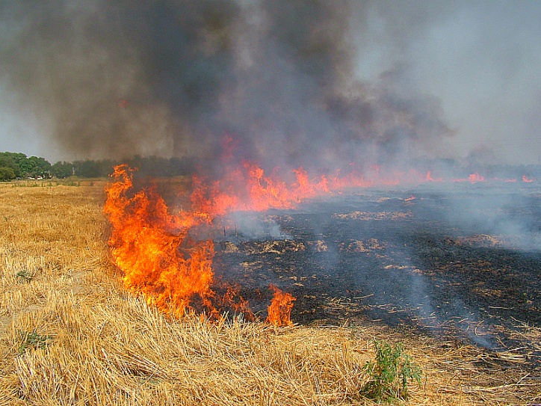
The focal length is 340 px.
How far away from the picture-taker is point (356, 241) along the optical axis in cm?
1155

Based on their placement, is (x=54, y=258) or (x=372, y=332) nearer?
(x=372, y=332)

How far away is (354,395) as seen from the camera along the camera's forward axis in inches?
141

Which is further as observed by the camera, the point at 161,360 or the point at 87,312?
the point at 87,312

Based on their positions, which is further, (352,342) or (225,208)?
(225,208)

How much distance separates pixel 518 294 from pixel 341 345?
14.8 feet

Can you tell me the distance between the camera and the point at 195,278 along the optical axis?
7.38m

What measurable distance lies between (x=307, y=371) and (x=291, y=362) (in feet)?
0.76

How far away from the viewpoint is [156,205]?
484 inches

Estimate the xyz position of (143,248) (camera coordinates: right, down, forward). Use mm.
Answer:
(-3200, 1147, 8457)

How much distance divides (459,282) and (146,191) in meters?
10.2

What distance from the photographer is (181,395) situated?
11.3ft

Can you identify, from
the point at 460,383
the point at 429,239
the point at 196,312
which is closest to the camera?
the point at 460,383

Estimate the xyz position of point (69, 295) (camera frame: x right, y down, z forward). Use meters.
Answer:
(-3.57, 1.64, 5.96)

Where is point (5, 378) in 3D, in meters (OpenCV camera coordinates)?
(-3.00, 1.99, 3.82)

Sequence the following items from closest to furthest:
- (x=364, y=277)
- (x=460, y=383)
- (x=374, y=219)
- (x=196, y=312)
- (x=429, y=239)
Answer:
(x=460, y=383)
(x=196, y=312)
(x=364, y=277)
(x=429, y=239)
(x=374, y=219)

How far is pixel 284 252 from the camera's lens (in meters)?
10.4

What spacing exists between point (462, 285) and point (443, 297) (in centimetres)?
103

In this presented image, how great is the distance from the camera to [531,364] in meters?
4.36

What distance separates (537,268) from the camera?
27.7 feet

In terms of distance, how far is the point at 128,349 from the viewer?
13.7 ft

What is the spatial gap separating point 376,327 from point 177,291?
148 inches

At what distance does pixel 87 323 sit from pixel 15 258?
5238 mm
